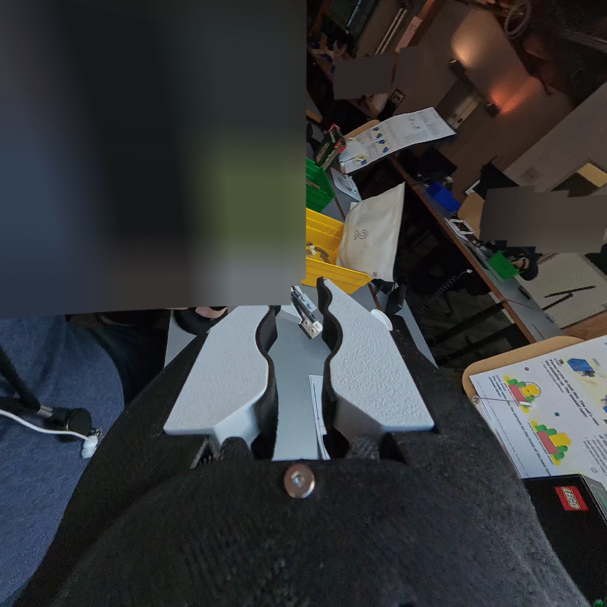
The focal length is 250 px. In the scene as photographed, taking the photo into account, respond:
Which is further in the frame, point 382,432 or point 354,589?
point 382,432

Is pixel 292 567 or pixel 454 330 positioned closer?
pixel 292 567

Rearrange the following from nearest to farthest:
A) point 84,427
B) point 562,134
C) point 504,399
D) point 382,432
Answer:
1. point 382,432
2. point 84,427
3. point 504,399
4. point 562,134

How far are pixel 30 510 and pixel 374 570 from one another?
1.144 ft

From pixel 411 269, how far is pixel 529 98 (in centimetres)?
452.7

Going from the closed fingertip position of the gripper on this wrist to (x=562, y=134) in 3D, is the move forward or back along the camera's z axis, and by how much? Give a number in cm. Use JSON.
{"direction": "forward", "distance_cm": 369.6}

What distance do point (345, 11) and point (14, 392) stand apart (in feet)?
23.37

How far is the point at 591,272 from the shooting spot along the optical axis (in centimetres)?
339.2

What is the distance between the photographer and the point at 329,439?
46.3 centimetres

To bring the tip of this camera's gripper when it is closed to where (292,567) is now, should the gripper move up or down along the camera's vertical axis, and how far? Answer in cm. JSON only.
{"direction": "down", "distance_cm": 5.5}

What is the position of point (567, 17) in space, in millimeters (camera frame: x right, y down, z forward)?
(3953, -4270, 3807)

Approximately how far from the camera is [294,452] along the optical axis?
0.43 meters

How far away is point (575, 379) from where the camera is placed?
471mm

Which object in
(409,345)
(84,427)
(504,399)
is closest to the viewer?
(409,345)

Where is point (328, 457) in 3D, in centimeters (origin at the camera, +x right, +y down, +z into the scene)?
(4.3, 26.9, 44.6)

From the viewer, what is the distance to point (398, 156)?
2.60 meters

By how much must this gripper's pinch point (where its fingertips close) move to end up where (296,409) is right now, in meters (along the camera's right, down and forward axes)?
(-0.011, 0.210, 0.319)

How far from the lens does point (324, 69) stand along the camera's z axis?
3.91 metres

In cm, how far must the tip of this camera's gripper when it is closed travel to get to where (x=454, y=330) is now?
239.1

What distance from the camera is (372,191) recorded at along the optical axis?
353.7 cm

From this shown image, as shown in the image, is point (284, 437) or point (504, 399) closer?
point (284, 437)

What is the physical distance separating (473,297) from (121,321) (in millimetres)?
4305

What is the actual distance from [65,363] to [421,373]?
354mm

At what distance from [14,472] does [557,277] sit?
522.2 centimetres

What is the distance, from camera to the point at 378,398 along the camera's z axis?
0.07 meters

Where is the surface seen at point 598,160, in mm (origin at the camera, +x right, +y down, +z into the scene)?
(4051, -1968, 3496)

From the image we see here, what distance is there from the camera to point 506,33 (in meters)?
4.21
